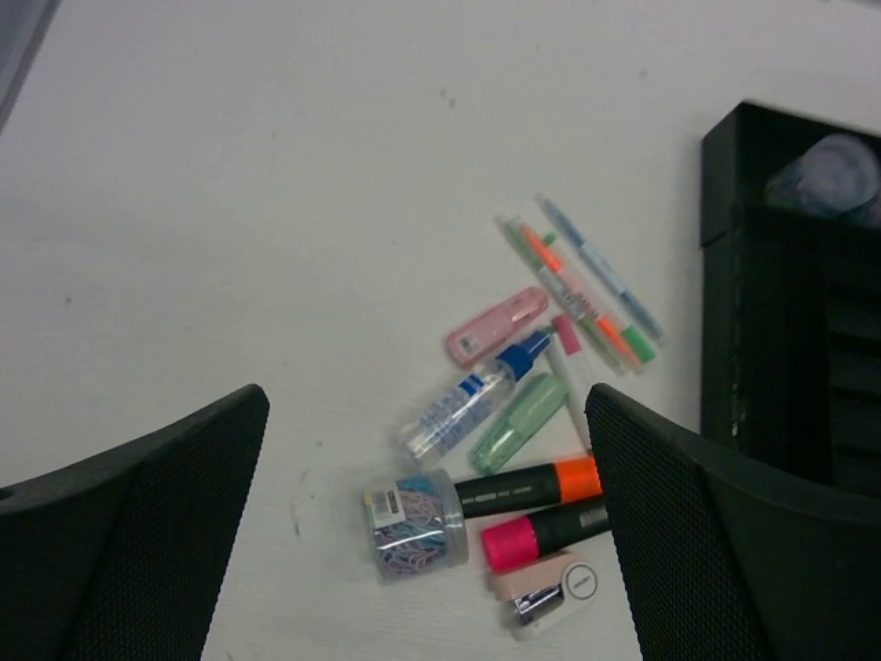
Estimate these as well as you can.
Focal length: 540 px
### How much is the width of the paperclip tub (centimeters)? Leave out the unit.
5.3

### Work out whether the orange highlighter or the paperclip tub is the more distant one.
orange highlighter

### Guess how far the small white block is from the lens. Use centimeters. Leave out the unit.
33.8

### Depth reading at the blue-capped bottle (centimeters)? Leave out the unit.
35.0

